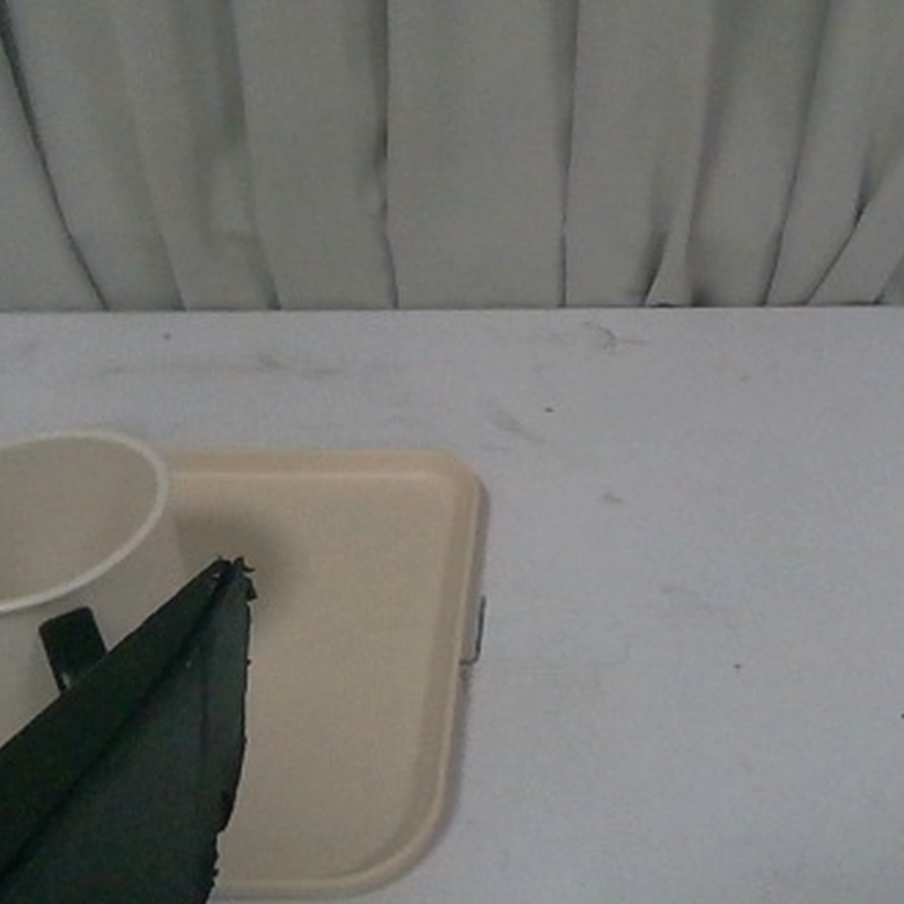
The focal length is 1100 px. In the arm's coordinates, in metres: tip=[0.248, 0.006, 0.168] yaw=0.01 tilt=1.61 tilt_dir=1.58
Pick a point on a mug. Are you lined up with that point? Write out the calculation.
Mug: at (23, 561)
Where the gripper would land, going straight down: below the image
Gap right in the image: about -0.227 m
Gap up in the image: about 0.258 m
Image right, in the arm's axes = (cos(yaw), sin(yaw)) = (cos(0.01), sin(0.01)) = (1.000, 0.010)
Image up, in the arm's axes = (-sin(yaw), cos(yaw)) = (-0.010, 1.000)
Move = gap right * image right + gap up * image up = -0.227 * (1.000, 0.010) + 0.258 * (-0.010, 1.000) = (-0.230, 0.256) m
Goal = tip + move = (0.248, 0.006) + (-0.230, 0.256) = (0.018, 0.262) m
Length of the move = sqrt((-0.230)^2 + 0.256^2) = 0.344 m
Lined up (within 0.02 m)? 0.344 >= 0.02, so no
